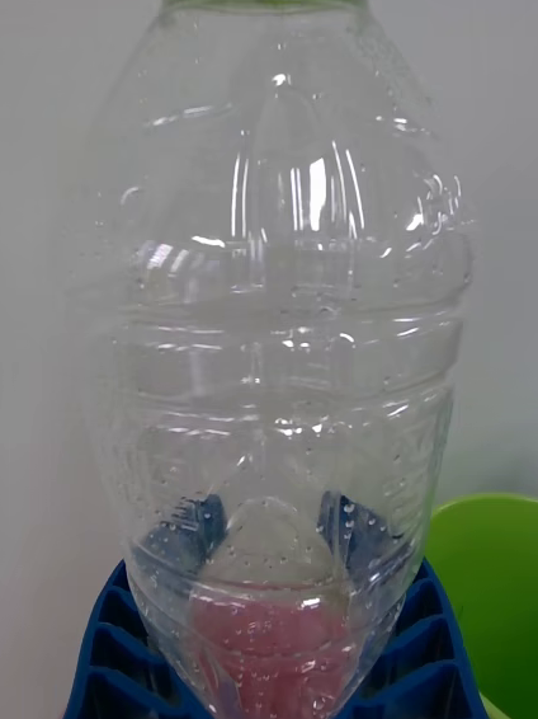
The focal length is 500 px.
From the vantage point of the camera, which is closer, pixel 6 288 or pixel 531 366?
pixel 6 288

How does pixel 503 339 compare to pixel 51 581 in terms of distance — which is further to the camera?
pixel 503 339

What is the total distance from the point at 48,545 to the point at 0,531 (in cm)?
2.9

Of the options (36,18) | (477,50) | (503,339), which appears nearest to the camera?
(36,18)

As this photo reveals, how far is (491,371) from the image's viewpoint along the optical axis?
41.4 centimetres

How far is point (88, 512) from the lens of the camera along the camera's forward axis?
1.022ft

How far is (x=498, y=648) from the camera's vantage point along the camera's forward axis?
36.6 cm

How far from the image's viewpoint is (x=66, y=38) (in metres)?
0.237

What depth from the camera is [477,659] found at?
0.372 m

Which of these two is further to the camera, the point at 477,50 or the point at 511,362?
the point at 511,362

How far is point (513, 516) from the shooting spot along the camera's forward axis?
339 millimetres

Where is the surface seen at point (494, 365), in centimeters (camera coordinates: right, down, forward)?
(18.9, 0.5, 41.2)

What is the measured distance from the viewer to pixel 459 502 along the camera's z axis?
12.88 inches

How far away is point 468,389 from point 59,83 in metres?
0.352

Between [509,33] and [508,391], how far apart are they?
0.271 m

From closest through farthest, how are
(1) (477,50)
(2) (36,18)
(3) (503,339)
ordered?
(2) (36,18) → (1) (477,50) → (3) (503,339)

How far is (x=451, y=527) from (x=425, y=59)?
294 millimetres

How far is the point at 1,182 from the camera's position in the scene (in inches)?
9.59

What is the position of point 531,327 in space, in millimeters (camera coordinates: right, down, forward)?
(223, -27, 418)

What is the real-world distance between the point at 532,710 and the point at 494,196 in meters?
0.376

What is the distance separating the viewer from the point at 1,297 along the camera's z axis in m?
0.258

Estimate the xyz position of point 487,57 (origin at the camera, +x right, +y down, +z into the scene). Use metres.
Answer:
(0.139, -0.191, 0.312)

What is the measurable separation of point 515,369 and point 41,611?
1.335ft
